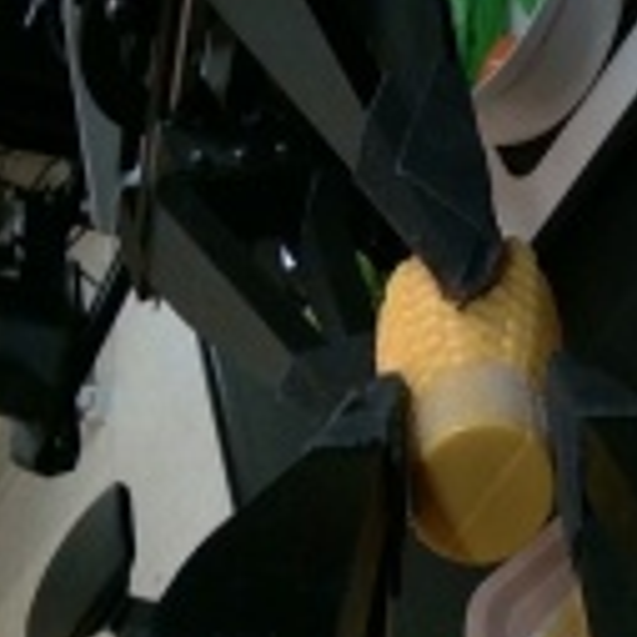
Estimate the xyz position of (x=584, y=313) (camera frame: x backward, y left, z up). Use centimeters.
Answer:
(-36.4, -12.7, 0.2)

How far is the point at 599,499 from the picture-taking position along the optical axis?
104mm

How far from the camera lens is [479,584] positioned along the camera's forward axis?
390 millimetres

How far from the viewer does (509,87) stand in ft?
1.066

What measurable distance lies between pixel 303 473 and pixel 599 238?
29.3cm

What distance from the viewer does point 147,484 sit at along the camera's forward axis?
7.944 ft

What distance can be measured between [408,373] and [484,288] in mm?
17

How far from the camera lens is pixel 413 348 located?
0.138m

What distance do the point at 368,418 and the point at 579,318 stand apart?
0.888ft

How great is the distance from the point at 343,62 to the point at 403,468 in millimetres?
60

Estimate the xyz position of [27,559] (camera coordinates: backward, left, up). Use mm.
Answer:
(-2982, 1024, -646)

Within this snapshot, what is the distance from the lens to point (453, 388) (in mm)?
127

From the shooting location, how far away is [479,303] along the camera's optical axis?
137mm

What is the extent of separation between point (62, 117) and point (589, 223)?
0.558m

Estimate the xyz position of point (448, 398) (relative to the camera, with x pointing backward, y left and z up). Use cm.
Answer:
(-12.6, -2.1, -1.0)

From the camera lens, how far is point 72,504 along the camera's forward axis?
274.7cm

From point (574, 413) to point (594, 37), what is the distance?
0.249m

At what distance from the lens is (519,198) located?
14.47 inches
